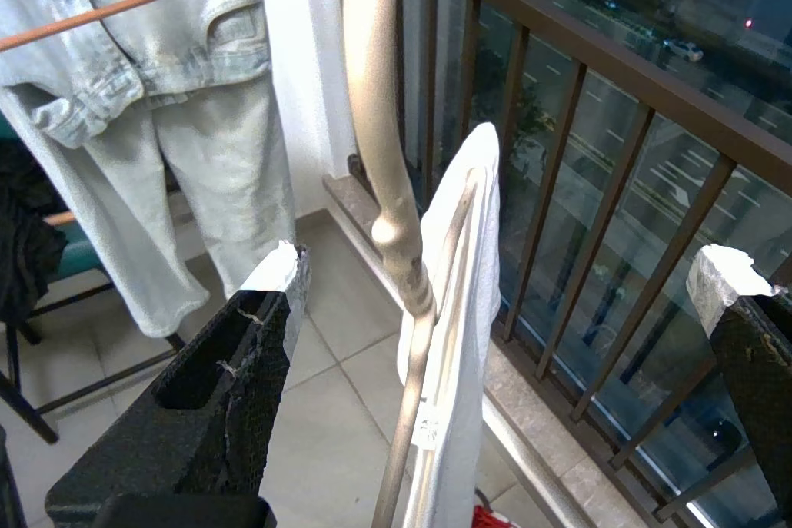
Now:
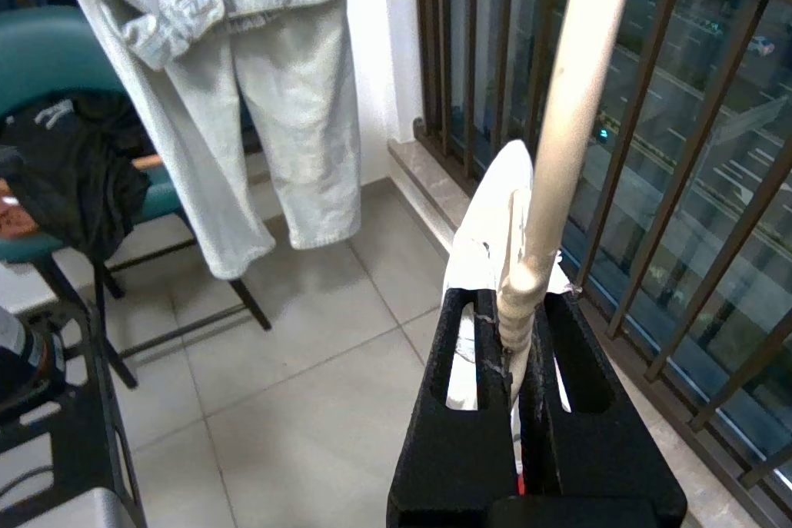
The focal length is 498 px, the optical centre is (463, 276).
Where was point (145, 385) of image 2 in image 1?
[66, 439]
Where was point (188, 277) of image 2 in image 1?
[114, 316]
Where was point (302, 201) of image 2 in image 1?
[235, 257]
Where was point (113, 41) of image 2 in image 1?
[22, 120]
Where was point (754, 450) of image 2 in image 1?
[669, 485]
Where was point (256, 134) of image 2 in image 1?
[183, 196]
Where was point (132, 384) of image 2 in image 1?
[52, 439]
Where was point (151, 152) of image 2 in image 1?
[66, 210]
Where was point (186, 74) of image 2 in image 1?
[105, 147]
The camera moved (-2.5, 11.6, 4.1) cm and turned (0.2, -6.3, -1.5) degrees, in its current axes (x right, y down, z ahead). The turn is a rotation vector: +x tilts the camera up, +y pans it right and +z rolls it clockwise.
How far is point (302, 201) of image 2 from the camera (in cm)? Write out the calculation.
Match in image 1: (235, 257)
Lens distortion: small
Corrected for the turn = (235, 257) rotated by (-0.2, 6.3, 1.5) degrees = (299, 254)
Shift in y = 254 - 201 = 53 px
Pixels from centre = 254 - 276 = -22 px
Depth = (focal length * move down - pixels from centre * move ahead) / shift = (498 * 11.6 - (-22) * 4.1) / 53 = (5776.8 - (-90.2)) / 53 = 5867 / 53 = 110.7 cm
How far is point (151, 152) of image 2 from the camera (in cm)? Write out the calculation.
Match in image 1: (66, 210)
Lens distortion: small
Corrected for the turn = (66, 210) rotated by (-0.2, 6.3, 1.5) degrees = (150, 208)
Shift in y = 208 - 152 = 56 px
Pixels from centre = 208 - 276 = -68 px
Depth = (focal length * move down - pixels from centre * move ahead) / shift = (498 * 11.6 - (-68) * 4.1) / 56 = (5776.8 - (-278.8)) / 56 = 6055.6 / 56 = 108.1 cm
